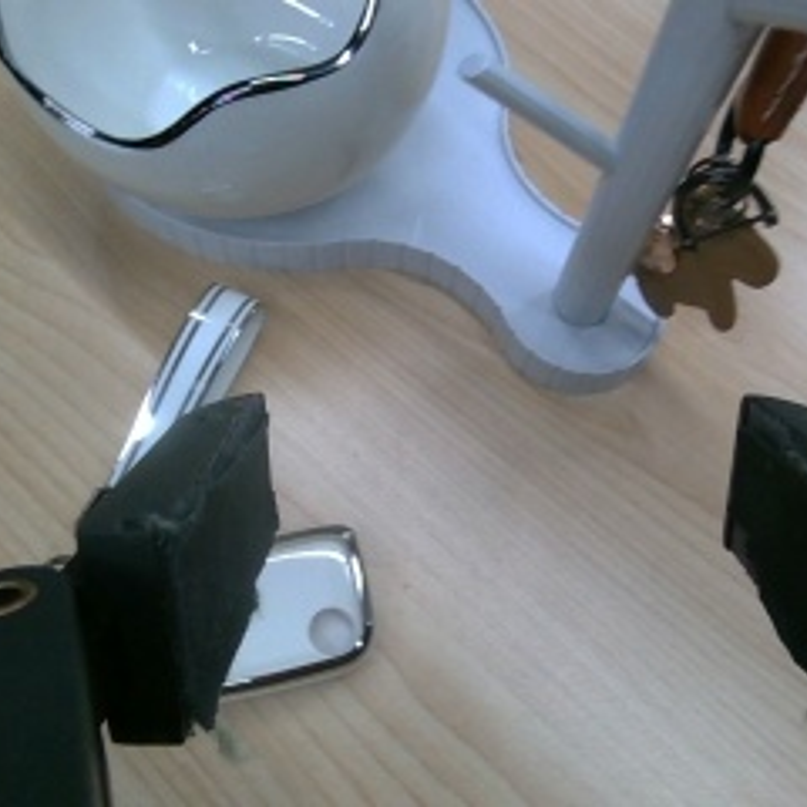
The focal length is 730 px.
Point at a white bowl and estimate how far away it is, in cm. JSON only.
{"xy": [226, 102], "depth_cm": 17.7}
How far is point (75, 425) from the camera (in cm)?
23.0
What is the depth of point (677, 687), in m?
0.215
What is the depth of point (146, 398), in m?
0.222
